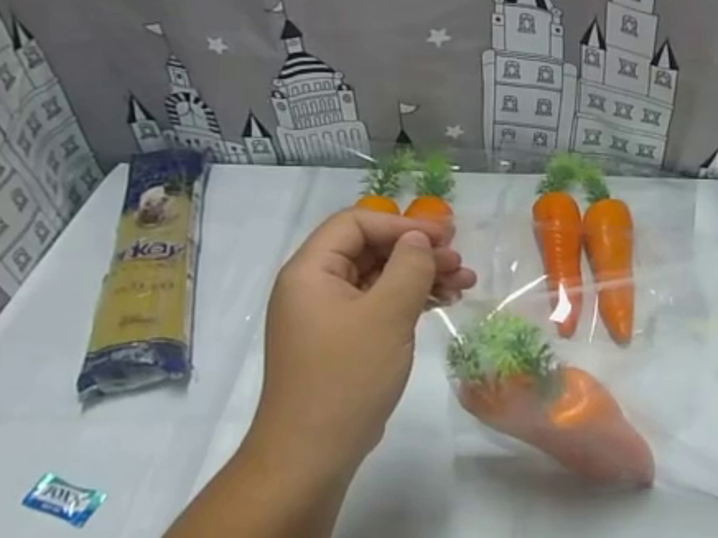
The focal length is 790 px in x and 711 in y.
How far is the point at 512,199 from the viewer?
71.6cm

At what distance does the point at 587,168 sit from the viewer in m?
0.723

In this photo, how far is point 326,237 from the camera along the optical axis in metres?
0.396

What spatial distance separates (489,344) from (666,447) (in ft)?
0.710

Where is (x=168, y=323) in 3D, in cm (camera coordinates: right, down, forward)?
(-13.5, 4.1, 66.0)

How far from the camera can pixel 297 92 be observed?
747 millimetres

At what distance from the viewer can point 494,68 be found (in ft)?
2.396

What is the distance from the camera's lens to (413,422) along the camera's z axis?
0.591m

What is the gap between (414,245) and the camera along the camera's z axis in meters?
0.387

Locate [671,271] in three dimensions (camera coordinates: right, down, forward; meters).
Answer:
(0.260, 0.008, 0.646)

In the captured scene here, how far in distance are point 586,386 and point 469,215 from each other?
0.308 meters

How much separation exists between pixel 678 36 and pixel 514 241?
0.242 metres

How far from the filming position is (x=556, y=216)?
0.679m

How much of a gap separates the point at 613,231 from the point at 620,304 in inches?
3.14

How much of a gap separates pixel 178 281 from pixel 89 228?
0.137 meters

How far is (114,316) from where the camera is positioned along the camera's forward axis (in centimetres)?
66.0

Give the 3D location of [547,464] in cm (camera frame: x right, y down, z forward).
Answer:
(12.7, 14.7, 55.3)
